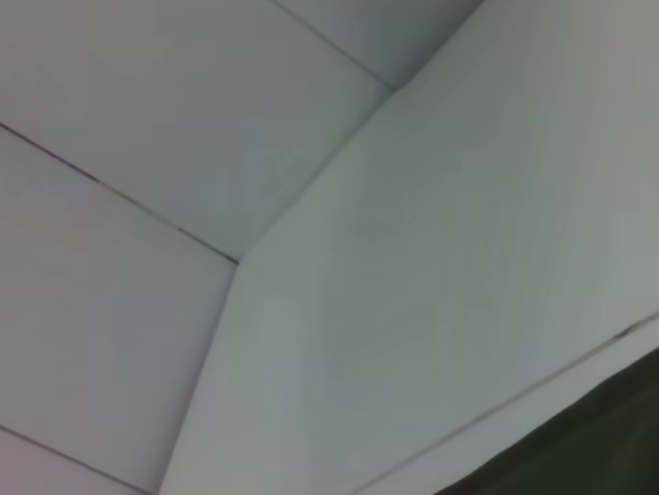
(1) In this picture, how far from the camera is point (284, 56)? (Unit: millimetres) Number only.
Solution: 1015
(2) In this picture, how far from the camera is point (306, 162)? (Unit: millimetres) Number only.
Solution: 1128
(3) In this picture, how far from the camera is point (256, 384)? (Unit: millimetres) Number only.
Solution: 888
(4) In this picture, how far from the camera is point (209, 231)? (Unit: millimetres) Number only.
Solution: 1230
(5) In this picture, how far from the camera is point (120, 89)? (Unit: millimetres) Number only.
Solution: 1067
